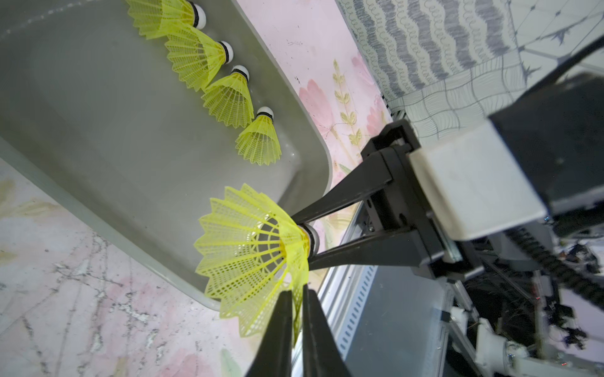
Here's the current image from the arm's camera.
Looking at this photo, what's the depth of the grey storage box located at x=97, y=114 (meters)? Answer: 0.215m, roughly.
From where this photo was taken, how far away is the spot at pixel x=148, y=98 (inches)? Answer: Estimated at 9.6in.
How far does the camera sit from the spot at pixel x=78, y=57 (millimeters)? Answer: 209mm.
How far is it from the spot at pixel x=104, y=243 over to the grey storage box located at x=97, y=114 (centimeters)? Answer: About 12.3cm apart.
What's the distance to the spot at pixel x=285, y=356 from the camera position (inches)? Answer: 2.5in from the camera.
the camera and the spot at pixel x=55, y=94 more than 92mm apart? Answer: yes
